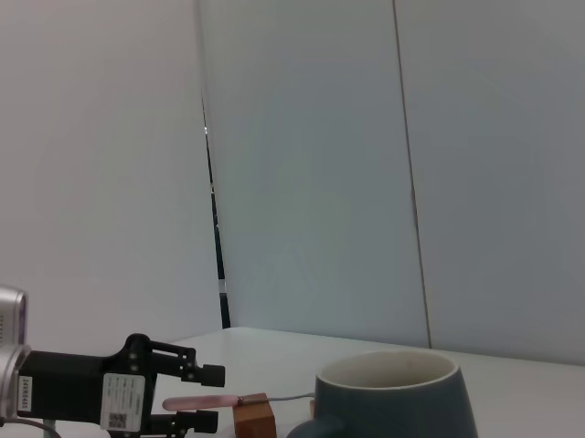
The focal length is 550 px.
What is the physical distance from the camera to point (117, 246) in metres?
0.83

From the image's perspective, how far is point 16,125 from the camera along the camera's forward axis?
2.440 feet

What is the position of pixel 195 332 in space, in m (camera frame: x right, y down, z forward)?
(-0.171, 0.187, 0.919)

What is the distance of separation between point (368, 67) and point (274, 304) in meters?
0.40

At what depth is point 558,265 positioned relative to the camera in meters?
0.57

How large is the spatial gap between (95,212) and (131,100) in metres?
0.18

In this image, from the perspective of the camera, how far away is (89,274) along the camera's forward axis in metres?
0.80

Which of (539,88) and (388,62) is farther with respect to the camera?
(388,62)

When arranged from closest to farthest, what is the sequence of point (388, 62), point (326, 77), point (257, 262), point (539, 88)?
point (539, 88) → point (388, 62) → point (326, 77) → point (257, 262)

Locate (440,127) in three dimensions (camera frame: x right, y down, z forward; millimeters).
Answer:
(164, -108, 644)

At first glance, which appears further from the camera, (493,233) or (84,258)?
(84,258)

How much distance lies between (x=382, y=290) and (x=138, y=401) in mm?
419

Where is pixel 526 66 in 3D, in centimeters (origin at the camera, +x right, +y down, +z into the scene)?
(23.1, -15.6, 56.5)

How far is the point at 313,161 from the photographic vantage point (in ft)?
2.61

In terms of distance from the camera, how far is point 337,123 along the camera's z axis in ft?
2.47

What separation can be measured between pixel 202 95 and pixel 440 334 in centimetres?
56.2

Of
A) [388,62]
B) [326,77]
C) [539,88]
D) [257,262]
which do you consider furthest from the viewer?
[257,262]

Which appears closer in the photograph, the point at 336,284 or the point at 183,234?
the point at 336,284

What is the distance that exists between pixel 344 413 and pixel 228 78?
28.70 inches

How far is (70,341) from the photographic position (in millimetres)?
778

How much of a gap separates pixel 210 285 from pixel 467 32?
0.57 metres

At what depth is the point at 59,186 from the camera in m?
0.78

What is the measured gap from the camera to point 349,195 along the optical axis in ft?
2.47
